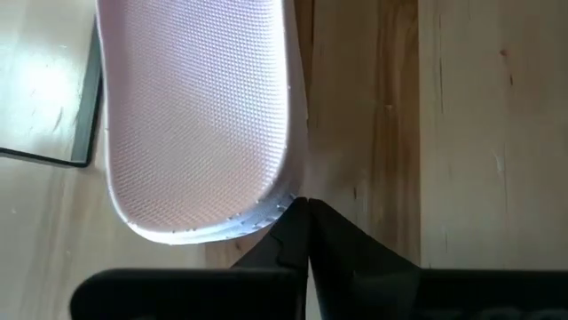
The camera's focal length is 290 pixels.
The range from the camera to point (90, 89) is 6.0 in.
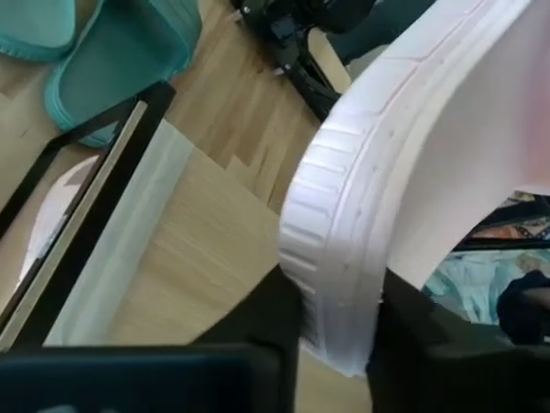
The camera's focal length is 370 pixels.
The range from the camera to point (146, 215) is 9.8 in.
